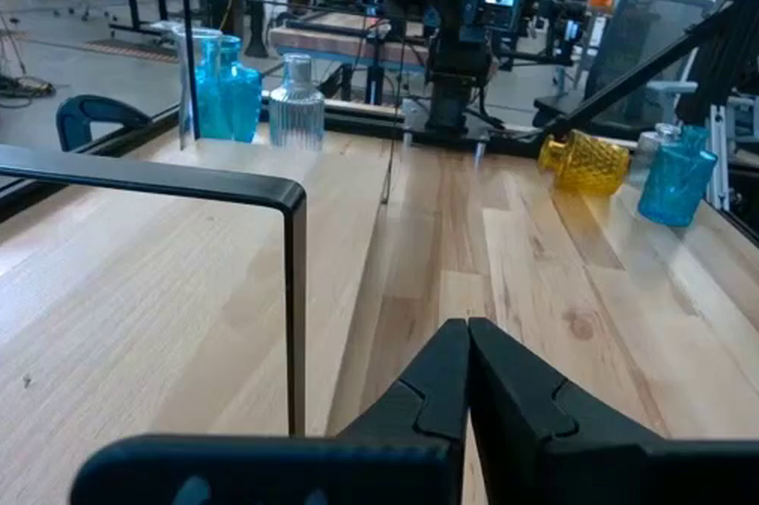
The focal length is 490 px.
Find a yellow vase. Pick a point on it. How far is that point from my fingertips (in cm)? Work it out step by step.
Where the fingertips would meet: pixel (472, 341), depth ≈ 11.0 cm
Yellow vase: pixel (589, 161), depth ≈ 60.9 cm
Ahead = object depth - fingertip depth = 60.9 - 11.0 = 49.9 cm
Right of the fingertips ≈ 19.4 cm
Down from the fingertips ≈ -13.8 cm
Distance = sqrt(ahead^2 + right^2 + down^2) = sqrt(49.9^2 + 19.4^2 + (-13.8)^2) = 55.3 cm
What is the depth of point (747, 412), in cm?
31.5
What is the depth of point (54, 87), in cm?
356.6
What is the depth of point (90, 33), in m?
4.996
